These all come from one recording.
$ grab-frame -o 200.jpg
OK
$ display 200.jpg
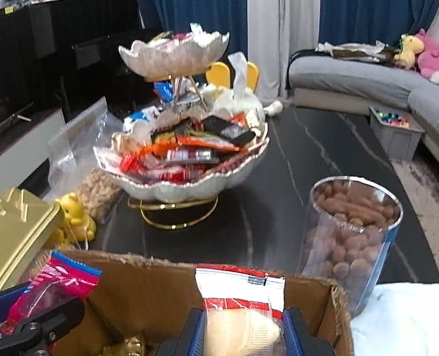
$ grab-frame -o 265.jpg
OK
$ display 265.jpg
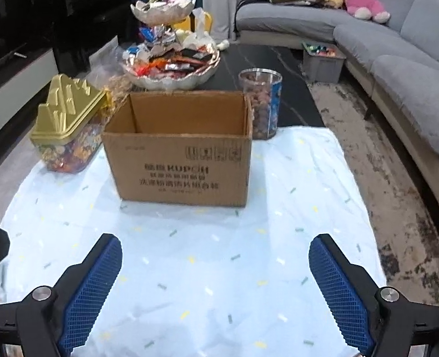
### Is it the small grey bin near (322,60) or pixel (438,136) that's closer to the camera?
pixel (438,136)

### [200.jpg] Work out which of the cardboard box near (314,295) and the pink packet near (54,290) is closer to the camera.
the pink packet

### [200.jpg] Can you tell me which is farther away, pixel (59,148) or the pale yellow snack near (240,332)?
pixel (59,148)

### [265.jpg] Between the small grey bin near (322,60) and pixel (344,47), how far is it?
18.3 cm

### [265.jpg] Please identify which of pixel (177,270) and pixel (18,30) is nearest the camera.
pixel (177,270)

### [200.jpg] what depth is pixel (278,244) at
40.8 cm

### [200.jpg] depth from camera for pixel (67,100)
152.8 cm

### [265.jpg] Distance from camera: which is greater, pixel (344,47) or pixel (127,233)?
pixel (344,47)

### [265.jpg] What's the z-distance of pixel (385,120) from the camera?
141.6 cm

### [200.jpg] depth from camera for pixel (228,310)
11.0 cm

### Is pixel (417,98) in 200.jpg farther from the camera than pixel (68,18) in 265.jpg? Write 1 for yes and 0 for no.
0

